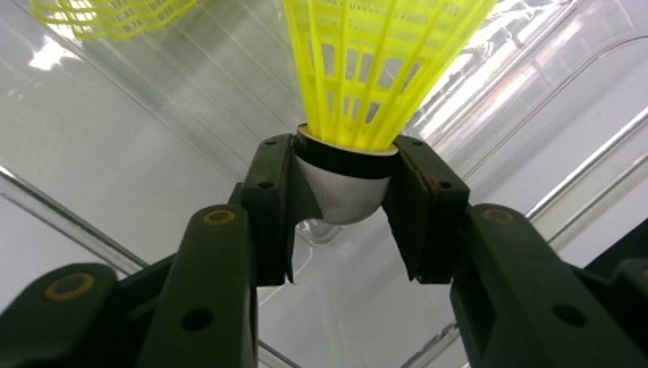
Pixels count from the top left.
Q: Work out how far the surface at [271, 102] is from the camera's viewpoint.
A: Maybe 12.8 cm.
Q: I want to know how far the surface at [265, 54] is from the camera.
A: Depth: 12.3 cm.
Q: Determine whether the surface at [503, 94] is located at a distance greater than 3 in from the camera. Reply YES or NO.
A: YES
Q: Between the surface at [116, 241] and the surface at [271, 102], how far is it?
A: Around 8.4 cm.
